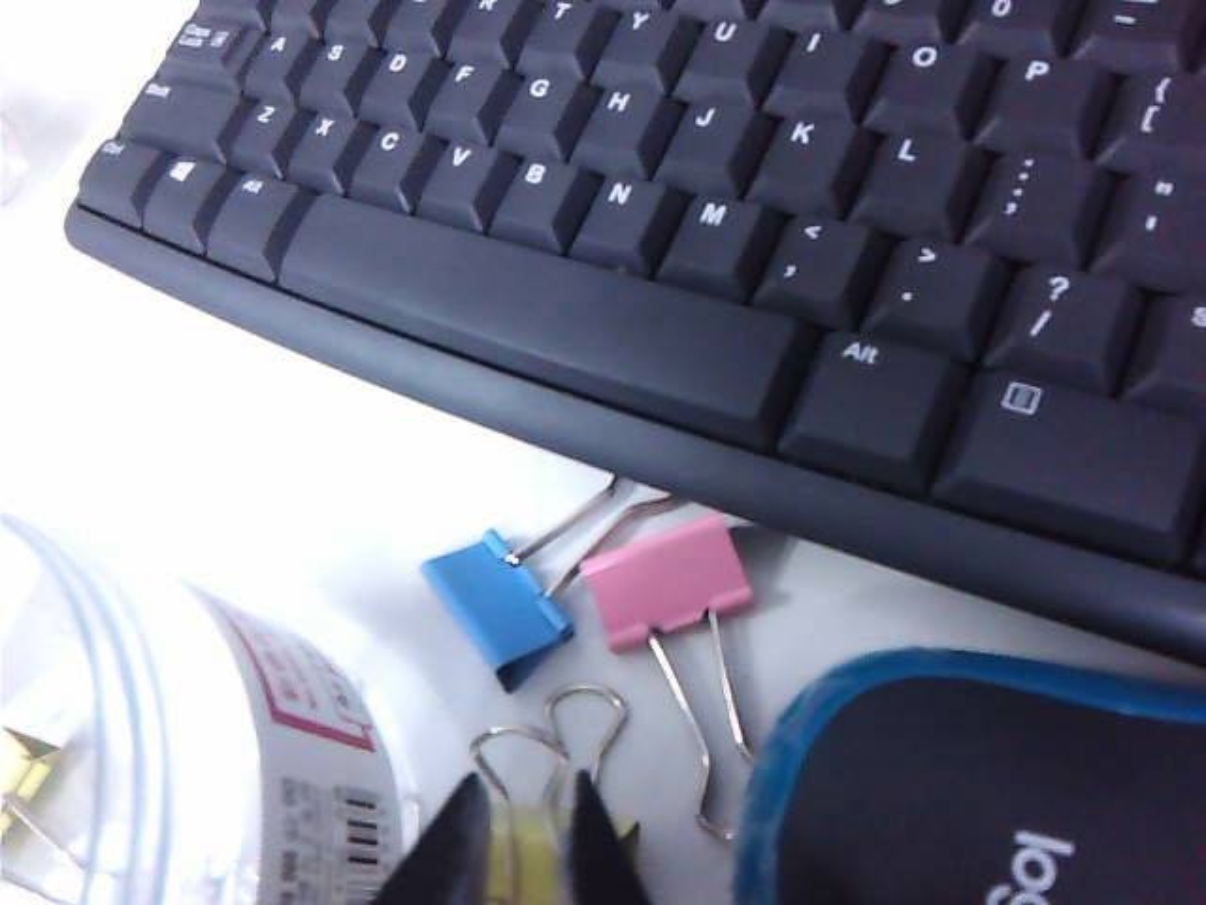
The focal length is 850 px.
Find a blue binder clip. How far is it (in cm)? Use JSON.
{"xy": [513, 617], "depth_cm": 14.7}
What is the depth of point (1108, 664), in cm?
12.7
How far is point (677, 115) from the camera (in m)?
0.17
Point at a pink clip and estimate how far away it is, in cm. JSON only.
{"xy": [660, 583], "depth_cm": 14.2}
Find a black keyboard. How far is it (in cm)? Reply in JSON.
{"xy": [843, 272], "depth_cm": 14.2}
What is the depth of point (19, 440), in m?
0.21
